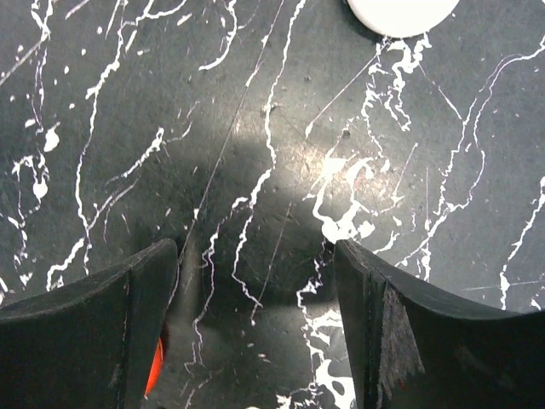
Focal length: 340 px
Measured in 3D, the distance from the surface at (88, 43) to the surface at (75, 132) is 1.5 in.
From where the picture was taken, the surface at (88, 43) is about 5.5 in away.
The estimated depth of the surface at (236, 238) from the camera is 6.1 in.
The estimated depth of the surface at (506, 295) from the camera is 6.6 in.
The distance separating the surface at (506, 295) and the surface at (236, 238) is roughly 5.5 in.
